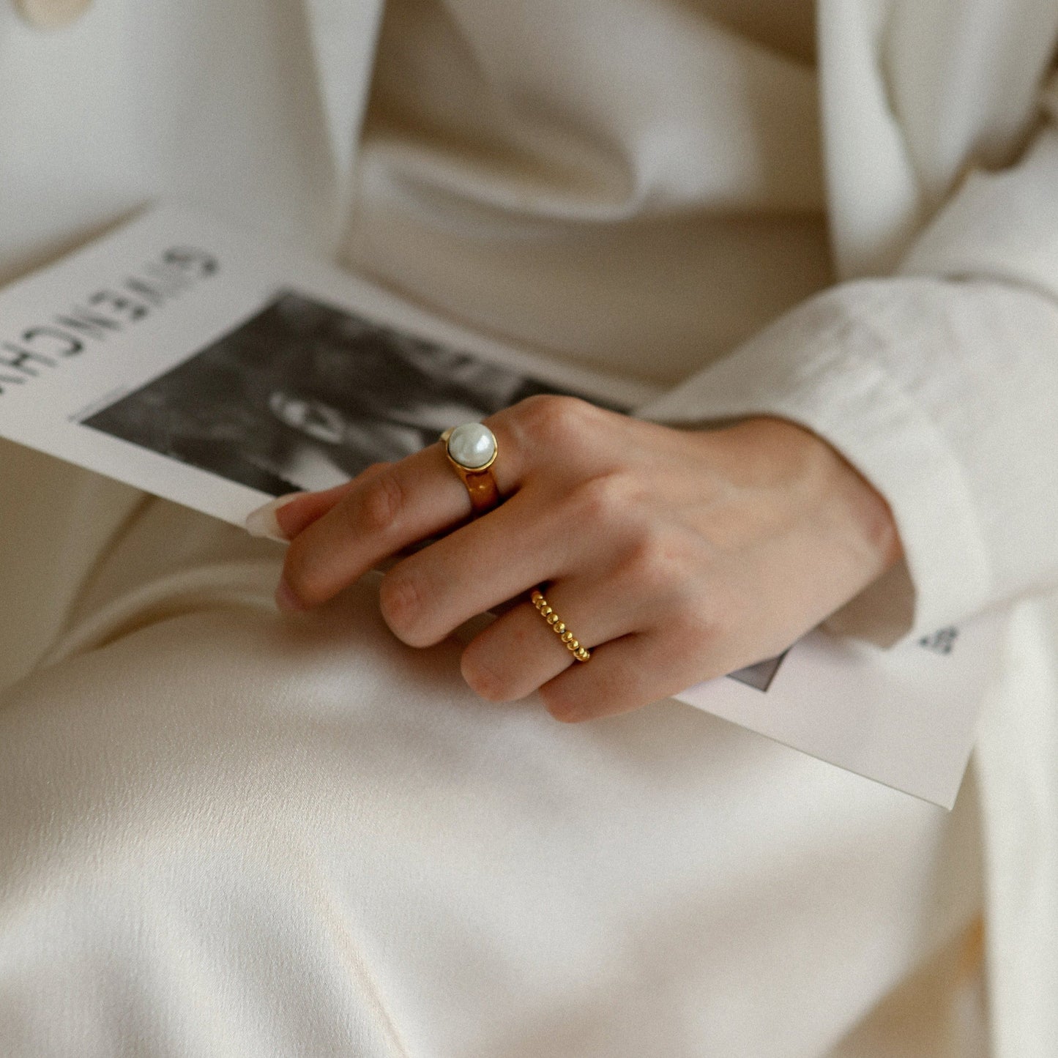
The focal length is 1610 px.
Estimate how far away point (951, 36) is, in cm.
48.3
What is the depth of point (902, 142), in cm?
51.1
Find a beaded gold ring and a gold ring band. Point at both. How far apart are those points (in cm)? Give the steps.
Beaded gold ring: at (559, 627), depth: about 37.7 cm
Gold ring band: at (474, 463), depth: about 37.0 cm
Gap in the image plane: about 4.3 cm
Depth gap = 37.7 - 37.0 = 0.7 cm
Distance = sqrt(gap in the image plane^2 + depth gap^2) = sqrt(4.3^2 + 0.7^2) = 4.4 cm
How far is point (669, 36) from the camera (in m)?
0.511
